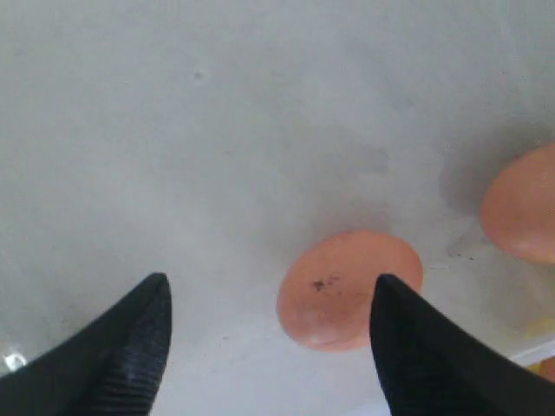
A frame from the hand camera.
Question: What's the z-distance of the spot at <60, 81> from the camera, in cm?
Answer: Roughly 17.3cm.

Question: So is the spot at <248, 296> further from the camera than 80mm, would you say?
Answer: yes

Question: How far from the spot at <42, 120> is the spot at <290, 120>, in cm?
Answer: It's about 10.1cm.

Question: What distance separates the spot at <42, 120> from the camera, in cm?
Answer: Around 17.7cm.

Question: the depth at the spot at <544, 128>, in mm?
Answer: Estimated at 176mm.

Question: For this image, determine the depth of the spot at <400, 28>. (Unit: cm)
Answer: The camera is 16.9cm from the spot at <400, 28>.

